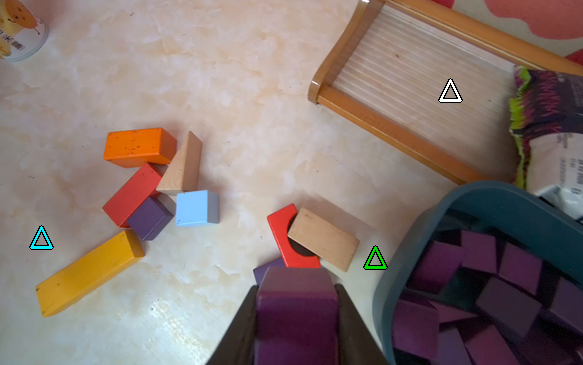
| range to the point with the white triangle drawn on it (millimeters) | 259 |
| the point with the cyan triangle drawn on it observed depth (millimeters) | 236 |
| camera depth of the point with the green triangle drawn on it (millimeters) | 220 |
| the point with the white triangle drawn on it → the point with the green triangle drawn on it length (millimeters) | 211 |
